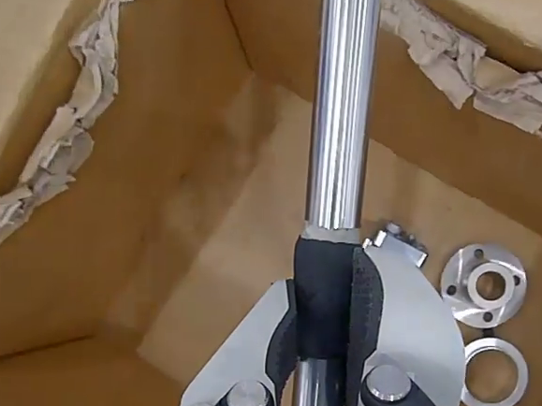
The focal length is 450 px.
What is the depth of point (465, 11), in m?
0.154
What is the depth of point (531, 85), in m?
0.162
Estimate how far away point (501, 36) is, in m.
0.155
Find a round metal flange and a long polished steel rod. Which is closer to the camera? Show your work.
Round metal flange: at (486, 284), depth ≈ 30.3 cm
Long polished steel rod: at (353, 57), depth ≈ 10.7 cm
Compare the depths: 10.7 < 30.3
Closer to the camera: long polished steel rod
